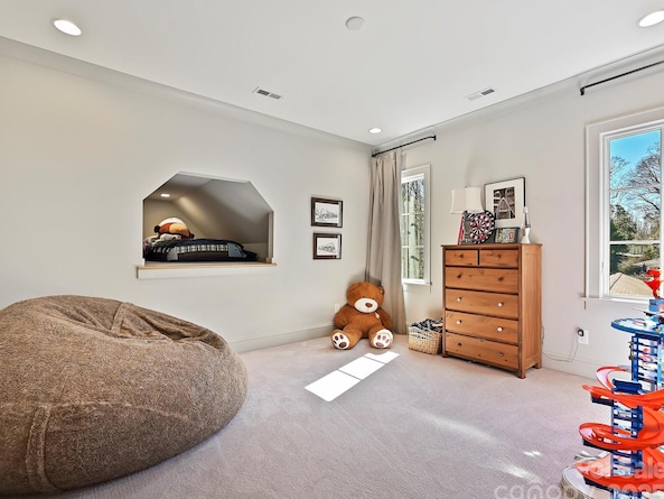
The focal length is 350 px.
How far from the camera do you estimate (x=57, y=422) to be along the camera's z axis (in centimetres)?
137

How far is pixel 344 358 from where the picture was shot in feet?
10.9

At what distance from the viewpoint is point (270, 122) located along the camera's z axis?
369cm

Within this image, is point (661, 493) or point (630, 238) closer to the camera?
point (661, 493)

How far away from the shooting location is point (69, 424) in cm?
138

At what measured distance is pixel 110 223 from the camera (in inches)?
111

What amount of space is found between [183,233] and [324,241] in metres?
1.80

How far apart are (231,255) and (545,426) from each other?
309 centimetres

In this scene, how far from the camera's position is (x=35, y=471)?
1.33 meters

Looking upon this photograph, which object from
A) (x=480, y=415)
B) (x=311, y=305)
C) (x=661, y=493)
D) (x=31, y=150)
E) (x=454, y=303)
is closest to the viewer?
(x=661, y=493)

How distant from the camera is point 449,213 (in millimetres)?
3806

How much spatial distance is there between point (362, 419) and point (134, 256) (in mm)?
2271

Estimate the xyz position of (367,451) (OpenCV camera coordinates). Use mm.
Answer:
(185, 1039, 1762)

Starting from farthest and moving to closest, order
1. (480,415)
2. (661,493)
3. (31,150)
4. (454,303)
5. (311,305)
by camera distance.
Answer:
(311,305)
(454,303)
(31,150)
(480,415)
(661,493)

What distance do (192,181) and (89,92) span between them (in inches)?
54.1

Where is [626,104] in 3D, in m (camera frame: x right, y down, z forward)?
(2.23, -1.09, 2.62)

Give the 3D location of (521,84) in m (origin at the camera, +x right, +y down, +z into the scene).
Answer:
(1.59, -1.38, 2.91)

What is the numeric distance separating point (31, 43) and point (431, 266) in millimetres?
3960

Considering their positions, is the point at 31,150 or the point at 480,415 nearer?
the point at 480,415

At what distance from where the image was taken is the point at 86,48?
8.07 ft

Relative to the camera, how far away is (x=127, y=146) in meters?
2.90

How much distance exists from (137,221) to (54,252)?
2.00 feet

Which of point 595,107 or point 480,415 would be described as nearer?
point 480,415
